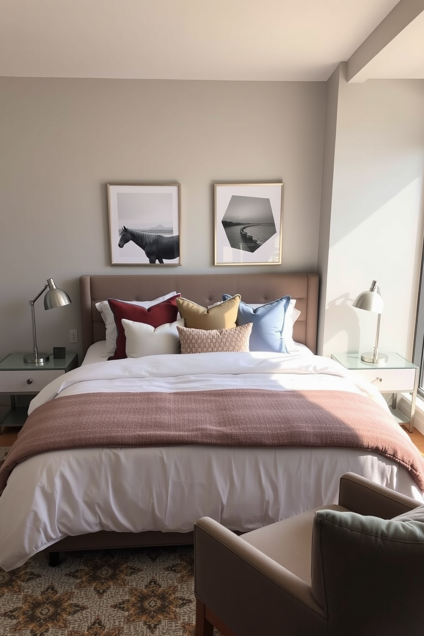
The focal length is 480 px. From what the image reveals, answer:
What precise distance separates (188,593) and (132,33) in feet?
9.72

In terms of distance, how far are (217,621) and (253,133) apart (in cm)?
324

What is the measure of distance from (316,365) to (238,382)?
55 centimetres

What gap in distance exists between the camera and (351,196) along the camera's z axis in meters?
3.59

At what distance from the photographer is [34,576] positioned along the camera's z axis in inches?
82.4

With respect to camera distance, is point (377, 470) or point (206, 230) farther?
point (206, 230)

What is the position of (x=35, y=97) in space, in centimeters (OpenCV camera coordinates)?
(-129, -162, 355)

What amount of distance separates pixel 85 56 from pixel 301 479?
2.92 m

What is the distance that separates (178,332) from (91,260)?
3.53ft

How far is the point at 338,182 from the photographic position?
140 inches

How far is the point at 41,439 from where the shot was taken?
2129 millimetres

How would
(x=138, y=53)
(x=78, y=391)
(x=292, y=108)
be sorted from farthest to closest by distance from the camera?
(x=292, y=108) > (x=138, y=53) > (x=78, y=391)

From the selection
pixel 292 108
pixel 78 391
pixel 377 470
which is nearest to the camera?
pixel 377 470

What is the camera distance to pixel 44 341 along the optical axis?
3.89 meters

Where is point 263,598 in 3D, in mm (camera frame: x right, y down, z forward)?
(147, 797, 1376)

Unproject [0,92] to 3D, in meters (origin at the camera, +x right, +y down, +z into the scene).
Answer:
(-1.54, -1.64, 3.53)

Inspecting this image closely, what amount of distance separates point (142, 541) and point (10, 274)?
2.44 m

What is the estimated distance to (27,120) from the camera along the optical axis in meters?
3.58

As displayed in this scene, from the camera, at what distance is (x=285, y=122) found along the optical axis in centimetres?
373

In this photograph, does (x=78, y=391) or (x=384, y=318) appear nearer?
(x=78, y=391)

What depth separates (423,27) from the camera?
2459mm

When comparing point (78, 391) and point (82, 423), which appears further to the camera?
point (78, 391)

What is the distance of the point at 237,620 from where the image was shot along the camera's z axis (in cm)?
148
